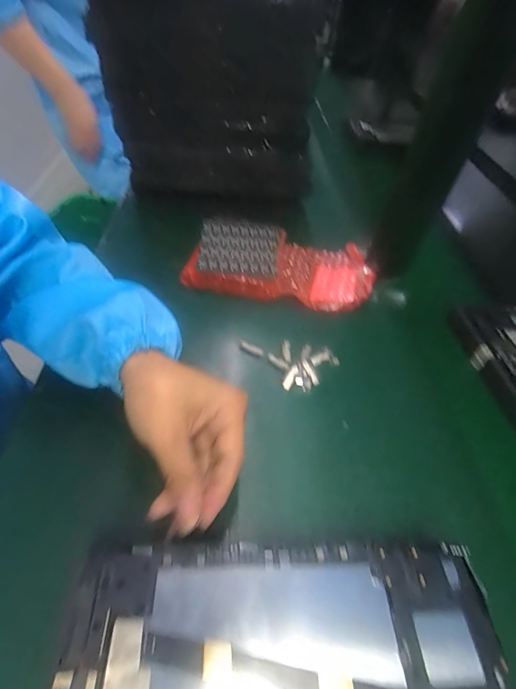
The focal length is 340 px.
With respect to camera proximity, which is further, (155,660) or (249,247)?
(249,247)

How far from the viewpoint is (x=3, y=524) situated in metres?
0.259

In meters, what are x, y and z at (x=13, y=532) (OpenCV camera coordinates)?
(-0.192, 0.147, 0.260)

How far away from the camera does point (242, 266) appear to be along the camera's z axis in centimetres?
39.9

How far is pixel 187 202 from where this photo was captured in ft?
1.532

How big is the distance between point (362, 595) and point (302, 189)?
1.500 feet

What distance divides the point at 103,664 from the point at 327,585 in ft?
0.416

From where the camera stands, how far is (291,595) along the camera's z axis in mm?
198

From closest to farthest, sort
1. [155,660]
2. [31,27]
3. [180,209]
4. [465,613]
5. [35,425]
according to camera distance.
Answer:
[155,660] < [465,613] < [35,425] < [180,209] < [31,27]

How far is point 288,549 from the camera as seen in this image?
0.215 m

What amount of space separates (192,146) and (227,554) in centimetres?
45.3

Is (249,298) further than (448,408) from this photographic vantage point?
Yes

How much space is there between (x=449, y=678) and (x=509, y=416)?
0.226 metres

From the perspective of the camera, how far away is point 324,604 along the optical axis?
0.196 meters

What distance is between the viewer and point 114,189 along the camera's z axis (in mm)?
1026

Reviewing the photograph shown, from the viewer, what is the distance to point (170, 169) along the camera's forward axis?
44.2cm

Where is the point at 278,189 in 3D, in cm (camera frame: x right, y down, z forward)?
(2.9, -21.6, 47.5)

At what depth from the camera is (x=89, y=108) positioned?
85.8cm

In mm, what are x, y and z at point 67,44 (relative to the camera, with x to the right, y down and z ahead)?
(-446, -704, 791)

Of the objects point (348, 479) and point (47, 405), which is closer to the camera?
point (348, 479)

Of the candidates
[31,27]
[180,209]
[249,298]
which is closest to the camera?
[249,298]

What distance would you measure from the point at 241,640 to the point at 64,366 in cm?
20.2

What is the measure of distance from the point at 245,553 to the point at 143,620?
0.065 metres
